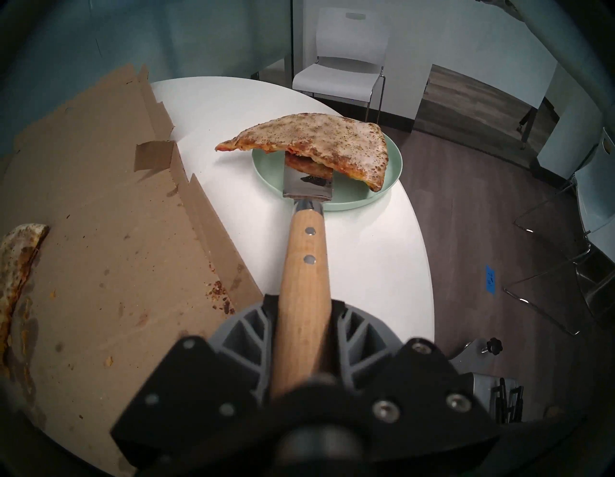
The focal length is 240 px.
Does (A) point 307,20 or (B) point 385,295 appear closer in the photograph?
(B) point 385,295

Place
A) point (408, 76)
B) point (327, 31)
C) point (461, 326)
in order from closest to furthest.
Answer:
point (461, 326) < point (327, 31) < point (408, 76)

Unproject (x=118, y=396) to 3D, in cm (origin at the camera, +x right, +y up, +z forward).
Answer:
(-14.1, -12.0, 14.1)

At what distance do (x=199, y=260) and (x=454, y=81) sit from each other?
334.9cm

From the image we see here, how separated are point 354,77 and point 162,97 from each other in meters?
1.253

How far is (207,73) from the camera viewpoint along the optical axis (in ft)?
3.281

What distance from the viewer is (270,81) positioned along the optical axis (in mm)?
1673

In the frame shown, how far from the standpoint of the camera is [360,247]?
22.7 centimetres

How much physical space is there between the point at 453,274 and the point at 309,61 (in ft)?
5.569

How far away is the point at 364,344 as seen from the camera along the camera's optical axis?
0.296 ft

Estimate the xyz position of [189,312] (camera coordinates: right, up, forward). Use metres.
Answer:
(-0.096, -0.062, 0.184)

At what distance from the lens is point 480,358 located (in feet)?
2.408

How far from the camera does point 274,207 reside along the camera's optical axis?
0.844 ft

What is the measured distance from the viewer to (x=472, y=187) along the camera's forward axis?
4.629 ft

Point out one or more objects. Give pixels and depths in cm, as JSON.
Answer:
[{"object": "metal spatula", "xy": [304, 283], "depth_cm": 11.9}, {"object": "mint-green plate", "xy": [365, 199], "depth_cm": 24.1}, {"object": "pizza slice", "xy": [332, 140], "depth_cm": 23.4}, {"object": "open greasy cardboard pizza box", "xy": [99, 199], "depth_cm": 25.9}]

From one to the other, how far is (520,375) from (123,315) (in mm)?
1302

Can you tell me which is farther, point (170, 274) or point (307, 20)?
point (307, 20)

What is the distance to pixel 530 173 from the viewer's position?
157.9cm
